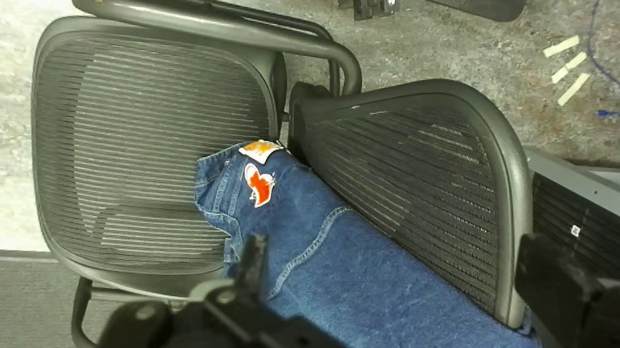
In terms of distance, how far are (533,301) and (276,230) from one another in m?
0.577

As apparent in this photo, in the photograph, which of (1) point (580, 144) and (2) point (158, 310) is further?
(1) point (580, 144)

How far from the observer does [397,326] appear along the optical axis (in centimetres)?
49.8

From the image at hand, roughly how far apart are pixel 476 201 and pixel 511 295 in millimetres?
91

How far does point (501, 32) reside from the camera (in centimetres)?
140.6

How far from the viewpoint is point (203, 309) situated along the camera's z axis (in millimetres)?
112

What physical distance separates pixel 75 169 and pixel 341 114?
573 mm

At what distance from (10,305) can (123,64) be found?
101.4 cm

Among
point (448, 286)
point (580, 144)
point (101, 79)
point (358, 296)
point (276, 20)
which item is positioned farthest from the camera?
point (580, 144)

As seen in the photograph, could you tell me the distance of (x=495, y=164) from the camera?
16.26 inches

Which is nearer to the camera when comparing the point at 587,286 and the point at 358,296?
the point at 587,286

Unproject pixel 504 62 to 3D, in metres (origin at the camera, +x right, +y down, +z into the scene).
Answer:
(0.600, -0.344, 1.443)

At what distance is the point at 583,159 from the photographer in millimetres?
1616

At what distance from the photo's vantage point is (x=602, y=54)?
148.5 centimetres

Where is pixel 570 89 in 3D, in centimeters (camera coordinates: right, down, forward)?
(84.1, -27.3, 151.3)

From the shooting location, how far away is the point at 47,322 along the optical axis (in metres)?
1.422

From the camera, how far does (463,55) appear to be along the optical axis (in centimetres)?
141.1

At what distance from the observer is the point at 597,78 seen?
151.2 centimetres

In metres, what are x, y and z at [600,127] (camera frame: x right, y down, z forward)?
(0.978, -0.157, 1.578)

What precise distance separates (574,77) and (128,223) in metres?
1.405

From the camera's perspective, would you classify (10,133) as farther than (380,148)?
Yes

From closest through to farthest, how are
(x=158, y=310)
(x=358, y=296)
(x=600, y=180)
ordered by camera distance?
(x=158, y=310)
(x=358, y=296)
(x=600, y=180)
